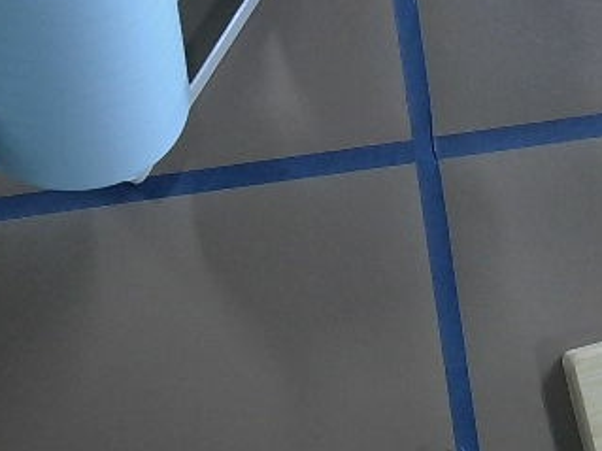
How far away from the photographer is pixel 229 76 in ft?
1.251

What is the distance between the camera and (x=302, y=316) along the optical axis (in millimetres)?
372

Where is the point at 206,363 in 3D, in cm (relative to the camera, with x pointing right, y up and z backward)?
(-4.0, -5.8, -37.3)

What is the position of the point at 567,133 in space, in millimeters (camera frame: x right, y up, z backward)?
(114, 40, -370)

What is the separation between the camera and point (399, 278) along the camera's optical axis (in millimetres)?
370

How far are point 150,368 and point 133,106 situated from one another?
0.489ft

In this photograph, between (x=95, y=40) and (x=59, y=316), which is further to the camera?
(x=59, y=316)

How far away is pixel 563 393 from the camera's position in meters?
0.362

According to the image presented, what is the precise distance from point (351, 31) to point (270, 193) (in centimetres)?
7.7

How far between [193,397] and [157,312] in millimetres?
39

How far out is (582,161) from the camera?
1.210ft

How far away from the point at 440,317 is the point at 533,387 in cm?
4.9

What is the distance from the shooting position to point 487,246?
0.369 metres

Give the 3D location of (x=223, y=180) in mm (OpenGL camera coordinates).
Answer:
(-33, 19, -378)

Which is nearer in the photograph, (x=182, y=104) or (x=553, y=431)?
(x=182, y=104)

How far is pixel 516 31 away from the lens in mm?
374

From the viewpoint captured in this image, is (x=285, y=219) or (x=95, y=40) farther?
(x=285, y=219)

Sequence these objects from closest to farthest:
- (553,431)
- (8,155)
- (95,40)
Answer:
(95,40) → (8,155) → (553,431)

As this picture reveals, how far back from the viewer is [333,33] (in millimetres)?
380

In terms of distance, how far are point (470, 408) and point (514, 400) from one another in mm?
19

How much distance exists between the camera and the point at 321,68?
379mm

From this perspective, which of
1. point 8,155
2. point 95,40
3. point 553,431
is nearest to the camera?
point 95,40

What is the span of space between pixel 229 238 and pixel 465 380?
0.383 feet
